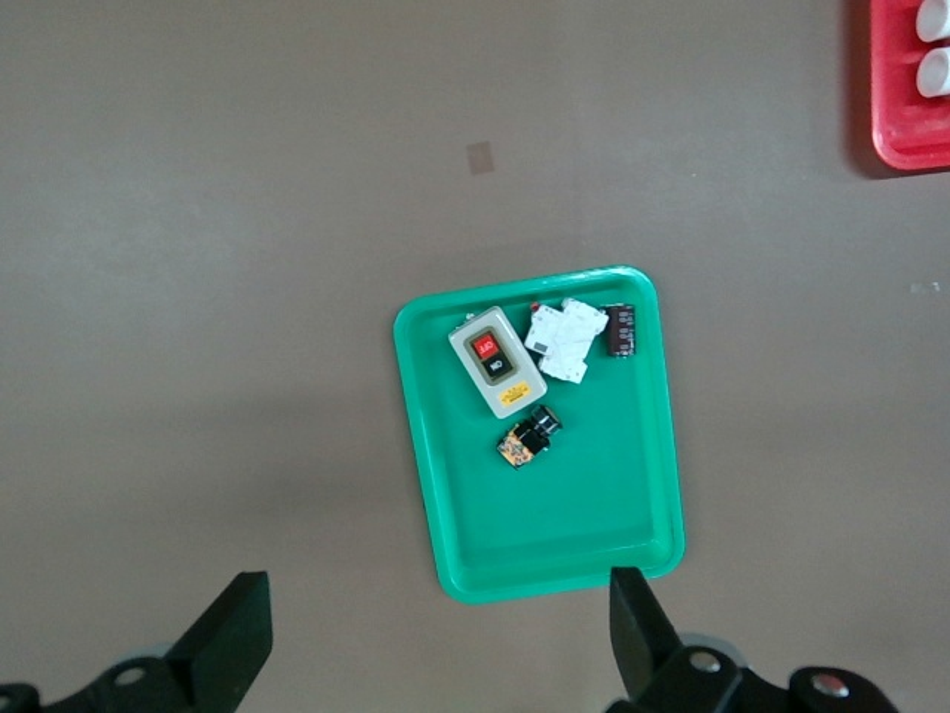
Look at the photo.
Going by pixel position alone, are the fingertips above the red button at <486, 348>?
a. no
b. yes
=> a
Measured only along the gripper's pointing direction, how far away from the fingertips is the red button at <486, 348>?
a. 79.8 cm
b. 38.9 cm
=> b
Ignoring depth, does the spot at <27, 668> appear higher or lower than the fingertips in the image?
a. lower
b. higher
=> a
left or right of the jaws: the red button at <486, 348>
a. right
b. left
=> a
